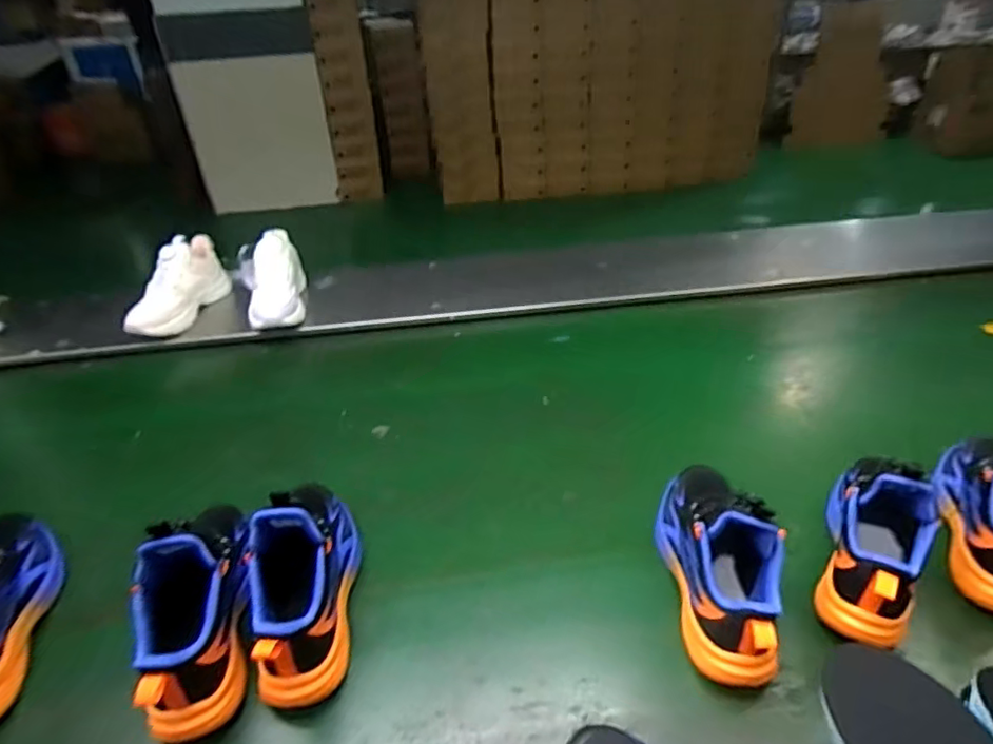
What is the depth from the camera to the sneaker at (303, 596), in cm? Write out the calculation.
Edges: (303, 484), (303, 708)
Real size across the view ≈ 23.3 cm
Apparent size = 708 − 484 = 224 px
Focal length ≈ 620 px
Distance from the camera = focal length × real size ÷ apparent size = 620 × 23.3 ÷ 224 = 64.5 cm
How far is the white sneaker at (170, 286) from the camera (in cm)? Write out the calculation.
Edges: (123, 331), (215, 250)
Real size across the view ≈ 22.3 cm
Apparent size = √((215 − 123)² + (331 − 250)²) = 123 px
Distance from the camera = focal length × real size ÷ apparent size = 620 × 22.3 ÷ 123 = 112.4 cm
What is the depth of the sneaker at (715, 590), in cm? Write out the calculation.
Edges: (723, 476), (712, 682)
Real size across the view ≈ 21.4 cm
Apparent size = √((723 − 712)² + (682 − 476)²) = 206 px
Distance from the camera = focal length × real size ÷ apparent size = 620 × 21.4 ÷ 206 = 64.4 cm
